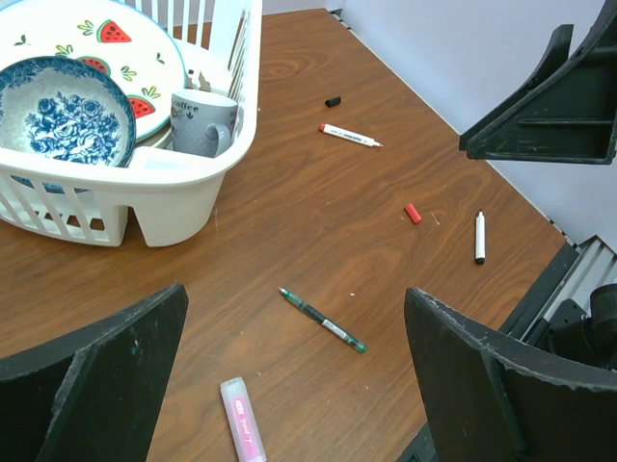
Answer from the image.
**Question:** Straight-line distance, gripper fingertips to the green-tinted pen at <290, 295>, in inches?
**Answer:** It measures 11.5in.

